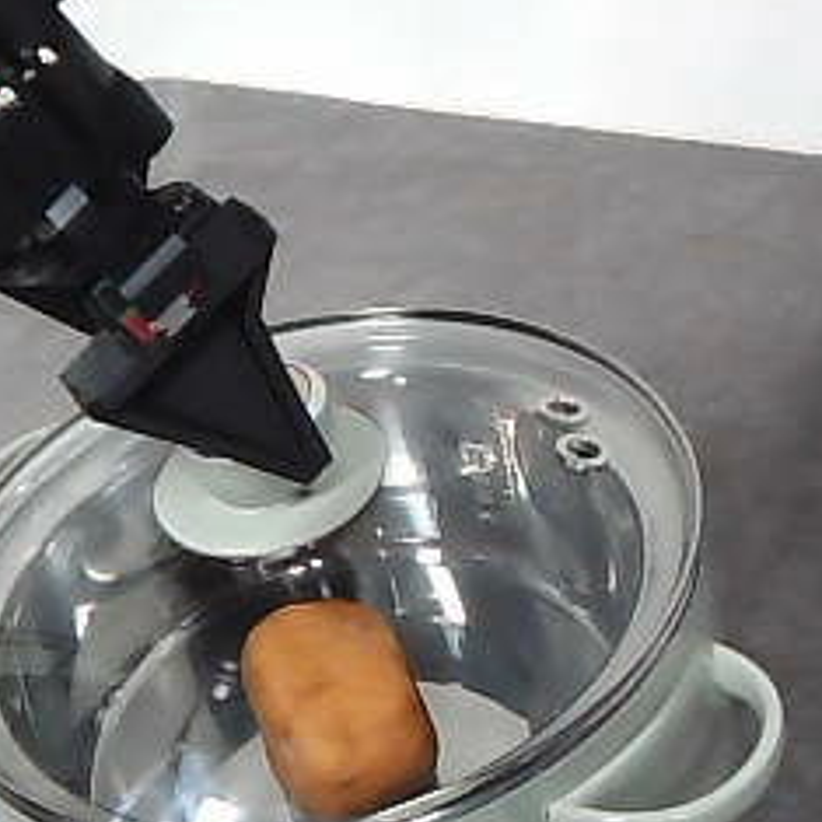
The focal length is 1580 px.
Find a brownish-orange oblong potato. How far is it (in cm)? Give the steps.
Position in the image: (334, 690)
Endpoints: (263, 731), (415, 678)
Apparent size = √((415 − 263)² + (731 − 678)²) = 161 px
Actual size ≈ 5.1 cm
Distance = focal length × actual size / apparent size = 1580 × 5.1 / 161 = 50.0 cm
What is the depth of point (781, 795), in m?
0.543
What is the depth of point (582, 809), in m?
0.411
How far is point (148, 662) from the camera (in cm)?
56.9
